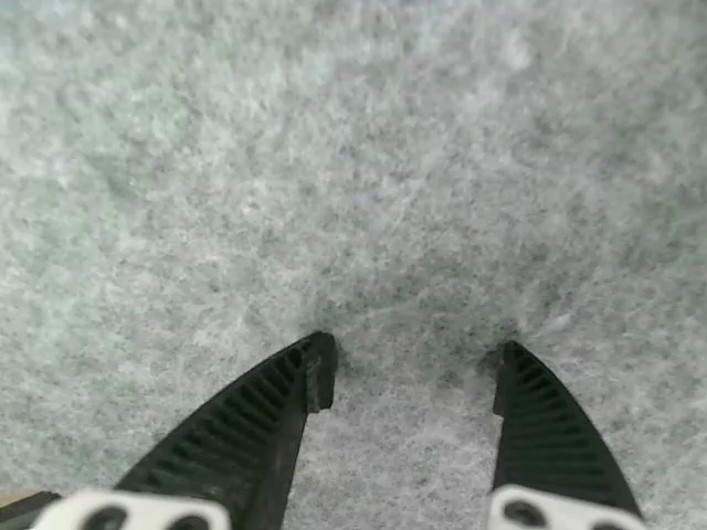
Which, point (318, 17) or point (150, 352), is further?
point (150, 352)

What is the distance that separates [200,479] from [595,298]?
0.425 ft

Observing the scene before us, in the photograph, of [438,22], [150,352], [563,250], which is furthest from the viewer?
[150,352]

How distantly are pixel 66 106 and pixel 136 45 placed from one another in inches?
1.15

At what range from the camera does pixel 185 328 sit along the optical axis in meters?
0.173

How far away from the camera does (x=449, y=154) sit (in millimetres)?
146

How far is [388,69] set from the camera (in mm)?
138

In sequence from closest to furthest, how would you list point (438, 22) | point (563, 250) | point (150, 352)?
point (438, 22), point (563, 250), point (150, 352)

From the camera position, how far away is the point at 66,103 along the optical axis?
147 millimetres

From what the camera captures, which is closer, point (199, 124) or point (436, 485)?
point (199, 124)

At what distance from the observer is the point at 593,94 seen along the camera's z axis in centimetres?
13.7

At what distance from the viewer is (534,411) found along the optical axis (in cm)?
10.5

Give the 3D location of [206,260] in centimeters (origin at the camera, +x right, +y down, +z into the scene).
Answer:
(-5.3, -0.2, 16.3)

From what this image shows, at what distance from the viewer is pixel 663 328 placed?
0.531 feet

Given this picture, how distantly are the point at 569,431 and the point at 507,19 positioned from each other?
0.338 ft

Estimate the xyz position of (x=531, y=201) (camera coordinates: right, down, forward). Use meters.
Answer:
(0.049, -0.019, 0.149)

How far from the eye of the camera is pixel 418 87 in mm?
139

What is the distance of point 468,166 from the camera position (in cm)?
14.7

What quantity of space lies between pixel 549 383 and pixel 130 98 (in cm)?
13.7

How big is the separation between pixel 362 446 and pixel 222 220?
3.86 inches

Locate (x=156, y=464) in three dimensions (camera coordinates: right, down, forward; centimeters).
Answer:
(-3.6, 3.4, 8.5)

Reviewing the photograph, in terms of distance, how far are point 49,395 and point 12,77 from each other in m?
0.112

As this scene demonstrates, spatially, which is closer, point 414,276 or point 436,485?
point 414,276
